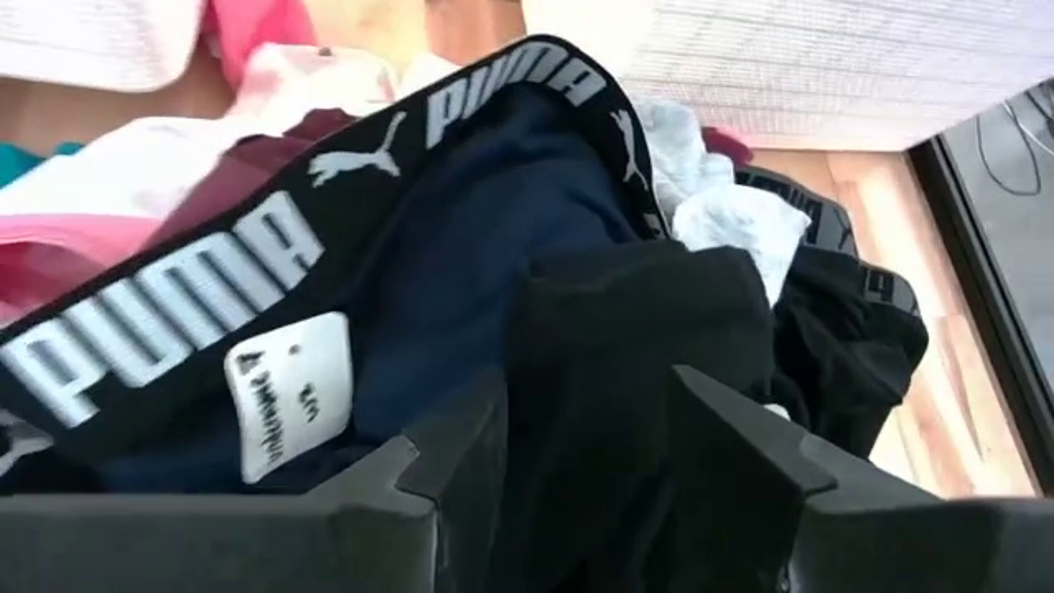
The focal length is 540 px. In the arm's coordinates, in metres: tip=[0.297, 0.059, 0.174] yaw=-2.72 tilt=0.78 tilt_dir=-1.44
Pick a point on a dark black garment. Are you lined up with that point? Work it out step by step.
Dark black garment: at (628, 310)
Going straight down, the gripper lands at: (539, 415)
Error right in the picture ≈ 0.021 m
Error up in the picture ≈ 0.027 m
Picture right, in the arm's axes = (cos(yaw), sin(yaw)) = (cos(-2.72), sin(-2.72)) = (-0.912, -0.409)
Picture up, in the arm's axes = (-sin(yaw), cos(yaw)) = (0.409, -0.912)
Move = error right * picture right + error up * picture up = 0.021 * (-0.912, -0.409) + 0.027 * (0.409, -0.912) = (-0.008, -0.033) m
New position = tip + move = (0.297, 0.059) + (-0.008, -0.033) = (0.289, 0.026) m
Length of the move = sqrt((-0.008)^2 + (-0.033)^2) = 0.034 m
Lined up (within 0.02 m)? 0.034 >= 0.02, so no
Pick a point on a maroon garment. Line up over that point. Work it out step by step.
Maroon garment: at (251, 163)
Going straight down, the gripper lands at: (539, 415)
Error right in the picture ≈ -0.090 m
Error up in the picture ≈ 0.084 m
Picture right, in the arm's axes = (cos(yaw), sin(yaw)) = (cos(-2.72), sin(-2.72)) = (-0.912, -0.409)
Picture up, in the arm's axes = (-sin(yaw), cos(yaw)) = (0.409, -0.912)
Move = error right * picture right + error up * picture up = -0.090 * (-0.912, -0.409) + 0.084 * (0.409, -0.912) = (0.116, -0.040) m
New position = tip + move = (0.297, 0.059) + (0.116, -0.040) = (0.413, 0.019) m
Length of the move = sqrt(0.116^2 + (-0.040)^2) = 0.123 m
Lined up before moving (within 0.02 m)? 0.123 >= 0.02, so no
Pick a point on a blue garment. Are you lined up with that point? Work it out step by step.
Blue garment: at (514, 196)
Going straight down, the gripper lands at: (539, 415)
Error right in the picture ≈ -0.004 m
Error up in the picture ≈ 0.073 m
Picture right, in the arm's axes = (cos(yaw), sin(yaw)) = (cos(-2.72), sin(-2.72)) = (-0.912, -0.409)
Picture up, in the arm's axes = (-sin(yaw), cos(yaw)) = (0.409, -0.912)
Move = error right * picture right + error up * picture up = -0.004 * (-0.912, -0.409) + 0.073 * (0.409, -0.912) = (0.034, -0.065) m
New position = tip + move = (0.297, 0.059) + (0.034, -0.065) = (0.331, -0.006) m
Length of the move = sqrt(0.034^2 + (-0.065)^2) = 0.073 m
Lined up (within 0.02 m)? 0.073 >= 0.02, so no
